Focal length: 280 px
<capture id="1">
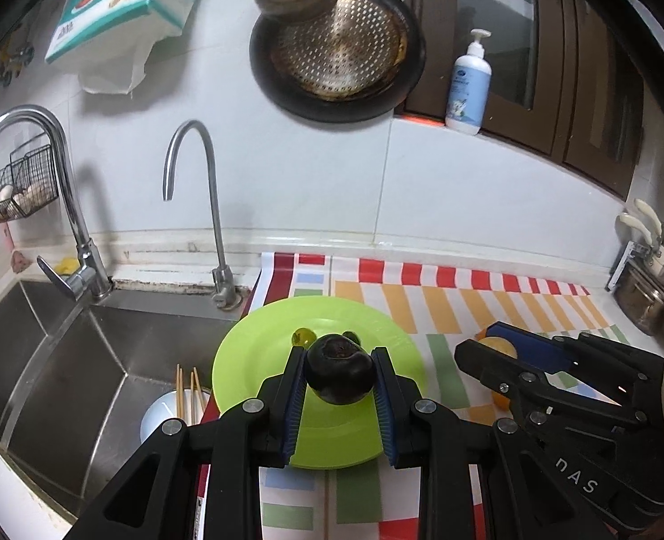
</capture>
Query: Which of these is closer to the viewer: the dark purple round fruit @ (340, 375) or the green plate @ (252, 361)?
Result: the dark purple round fruit
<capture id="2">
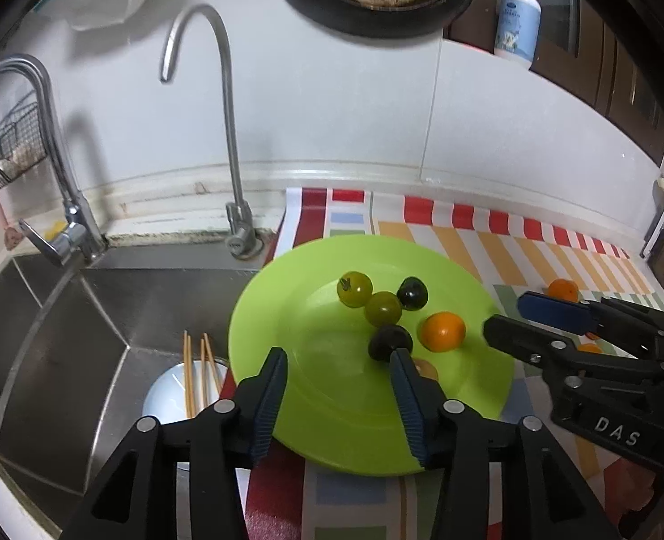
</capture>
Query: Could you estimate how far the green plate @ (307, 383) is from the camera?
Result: around 17.0 centimeters
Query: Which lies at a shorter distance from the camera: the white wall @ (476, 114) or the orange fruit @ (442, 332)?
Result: the orange fruit
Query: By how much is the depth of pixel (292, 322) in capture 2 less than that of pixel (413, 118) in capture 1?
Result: 15.8 centimeters
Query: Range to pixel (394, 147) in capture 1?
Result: around 36.2 centimeters
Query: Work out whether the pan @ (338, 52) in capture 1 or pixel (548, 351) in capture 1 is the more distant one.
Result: the pan @ (338, 52) in capture 1
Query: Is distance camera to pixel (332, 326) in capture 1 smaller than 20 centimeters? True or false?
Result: false
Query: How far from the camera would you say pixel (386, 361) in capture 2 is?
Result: around 17.0 centimeters
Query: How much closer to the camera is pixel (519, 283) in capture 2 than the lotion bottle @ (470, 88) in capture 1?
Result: 4.3 centimeters
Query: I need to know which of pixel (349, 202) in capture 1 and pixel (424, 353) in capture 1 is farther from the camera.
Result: pixel (349, 202) in capture 1
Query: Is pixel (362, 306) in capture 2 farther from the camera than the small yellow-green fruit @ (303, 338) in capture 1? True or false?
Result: false
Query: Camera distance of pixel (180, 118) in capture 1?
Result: around 32.2 centimeters
